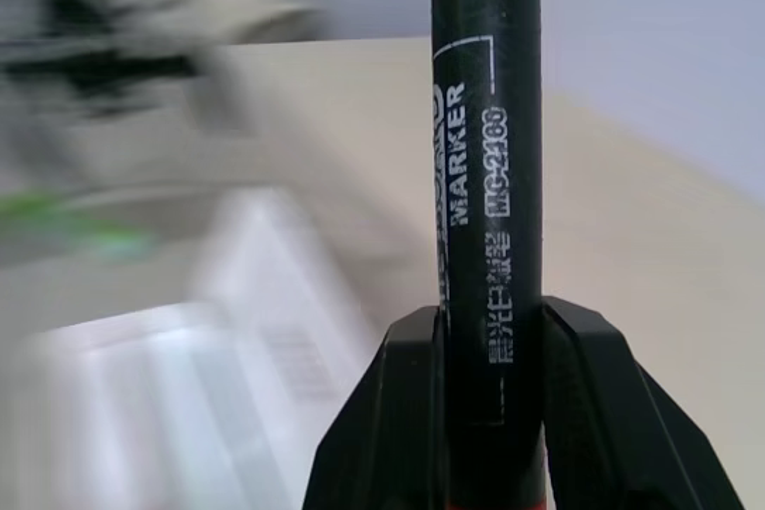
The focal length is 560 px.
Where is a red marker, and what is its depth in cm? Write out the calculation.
Position in the image: (486, 51)
Edges: (441, 287), (539, 286)
Apparent size = sqrt((539 - 441)^2 + (287 - 286)^2) = 98 px
Physical size ≈ 1.5 cm
Depth = focal length * physical size / apparent size = 560 * 1.5 / 98 = 8.6 cm
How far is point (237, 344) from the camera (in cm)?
35.4
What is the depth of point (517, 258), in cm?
8.3
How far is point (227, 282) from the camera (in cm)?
34.8
